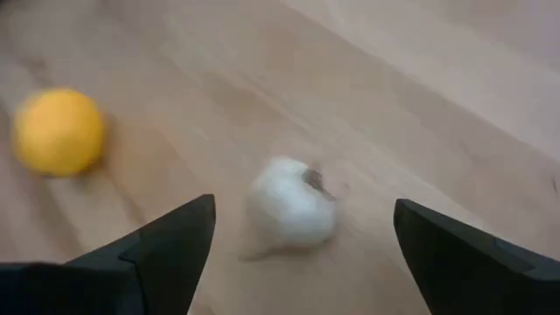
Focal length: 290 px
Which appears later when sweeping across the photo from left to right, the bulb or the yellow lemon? the bulb
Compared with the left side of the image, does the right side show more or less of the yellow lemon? less
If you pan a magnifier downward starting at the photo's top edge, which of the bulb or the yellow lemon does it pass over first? the yellow lemon
